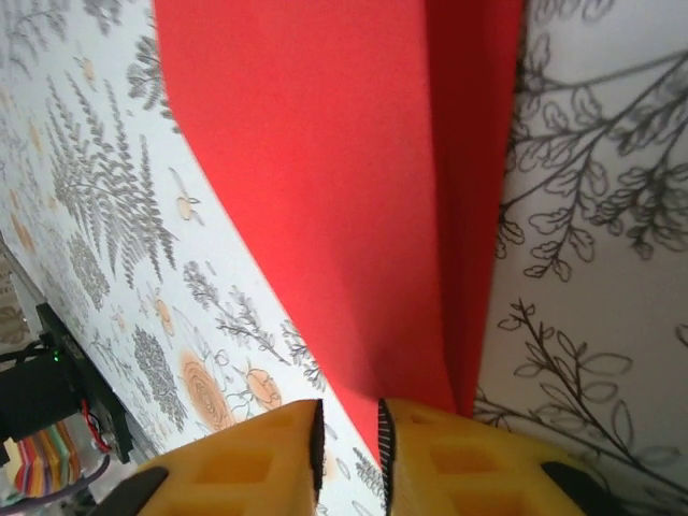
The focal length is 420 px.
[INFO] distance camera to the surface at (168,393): 22.3 cm
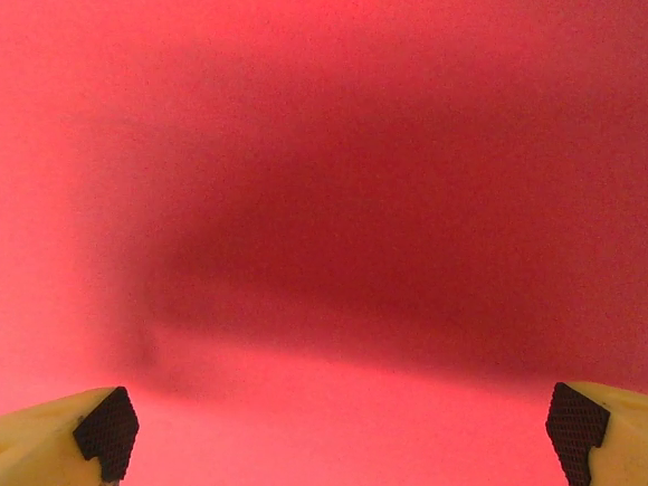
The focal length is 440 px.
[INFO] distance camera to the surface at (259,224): 9.6 cm
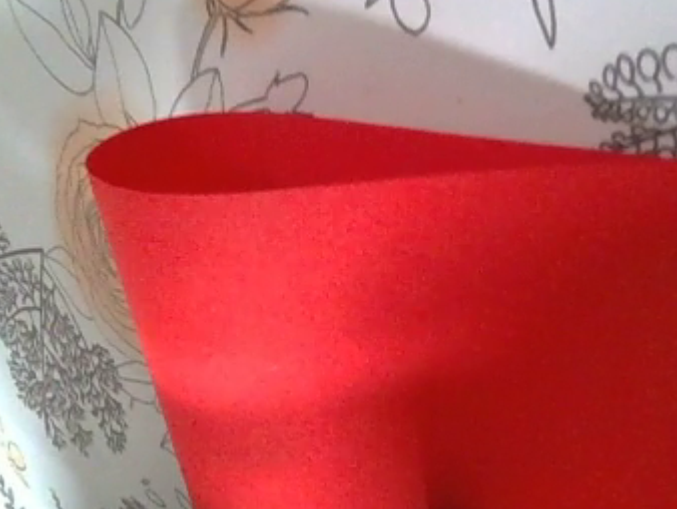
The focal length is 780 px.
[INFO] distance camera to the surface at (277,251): 9.3 cm
